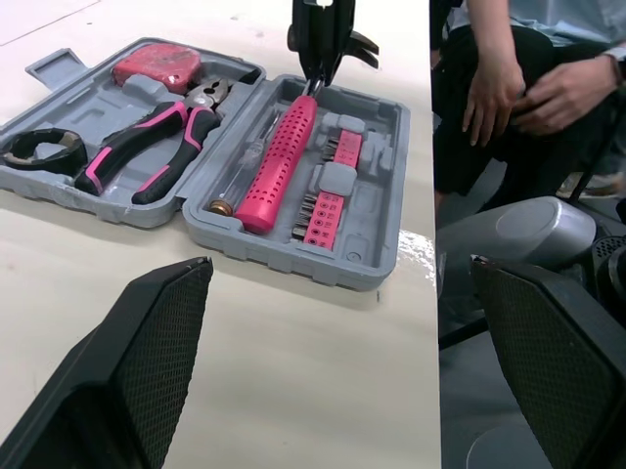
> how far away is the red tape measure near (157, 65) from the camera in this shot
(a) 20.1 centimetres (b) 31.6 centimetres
b
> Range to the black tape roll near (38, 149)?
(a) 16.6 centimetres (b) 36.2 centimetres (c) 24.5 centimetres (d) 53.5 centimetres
c
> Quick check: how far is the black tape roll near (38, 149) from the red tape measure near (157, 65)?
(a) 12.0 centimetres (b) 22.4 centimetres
a
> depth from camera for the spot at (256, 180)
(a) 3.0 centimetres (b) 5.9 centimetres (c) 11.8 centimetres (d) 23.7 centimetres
d
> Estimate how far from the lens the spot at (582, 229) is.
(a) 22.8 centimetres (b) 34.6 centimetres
b
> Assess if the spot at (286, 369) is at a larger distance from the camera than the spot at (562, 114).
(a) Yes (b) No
b
